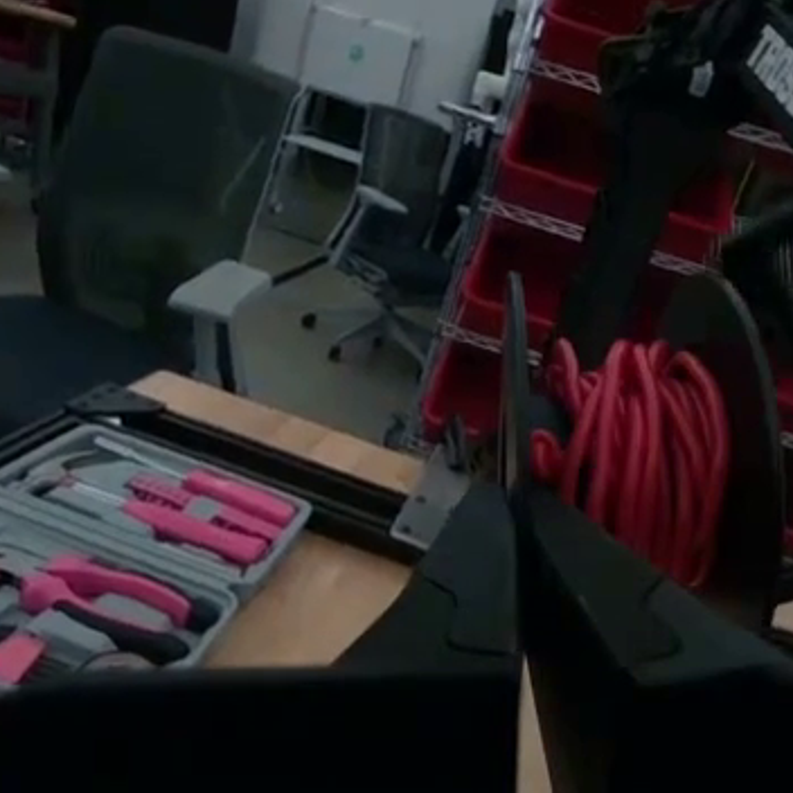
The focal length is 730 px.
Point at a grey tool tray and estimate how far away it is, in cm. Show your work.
Pixel: (84, 514)
Edge pixels: (26, 455), (285, 553)
Span in pixels = √((285 - 26)² + (553 - 455)²) = 277 px
Real span ≈ 20.7 cm
Distance = focal length · real span / span in pixels = 730 · 20.7 / 277 = 54.6 cm
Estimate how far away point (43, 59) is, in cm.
333.1
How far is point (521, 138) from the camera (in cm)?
176.4
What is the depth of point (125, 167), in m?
1.43
